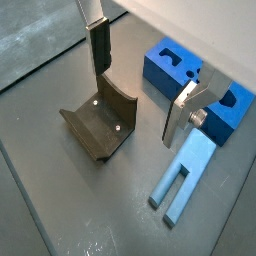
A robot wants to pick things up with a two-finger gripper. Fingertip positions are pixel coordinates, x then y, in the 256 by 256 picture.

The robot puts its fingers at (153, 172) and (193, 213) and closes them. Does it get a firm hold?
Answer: Yes

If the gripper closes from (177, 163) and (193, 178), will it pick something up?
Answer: No

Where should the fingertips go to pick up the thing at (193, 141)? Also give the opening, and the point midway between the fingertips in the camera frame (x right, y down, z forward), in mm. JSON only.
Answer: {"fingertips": [[167, 156], [201, 191]], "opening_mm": 75, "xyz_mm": [112, 65, 296]}

